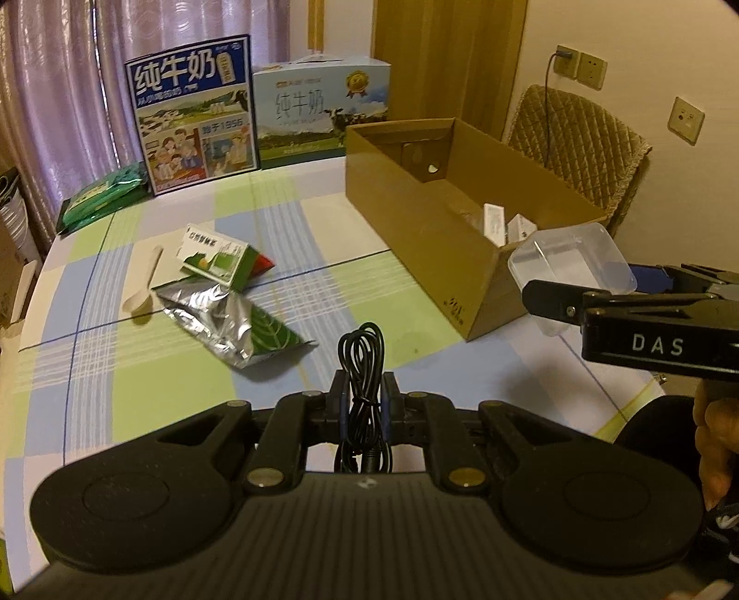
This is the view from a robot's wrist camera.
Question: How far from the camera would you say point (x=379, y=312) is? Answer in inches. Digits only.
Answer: 15.7

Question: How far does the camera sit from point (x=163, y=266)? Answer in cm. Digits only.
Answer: 43.5

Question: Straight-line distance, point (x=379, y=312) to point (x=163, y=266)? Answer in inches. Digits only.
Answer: 12.4

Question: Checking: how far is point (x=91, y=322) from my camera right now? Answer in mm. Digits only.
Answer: 354

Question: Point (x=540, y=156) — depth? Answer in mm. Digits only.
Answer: 836

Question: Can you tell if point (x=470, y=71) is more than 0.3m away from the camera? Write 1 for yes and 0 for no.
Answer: 1

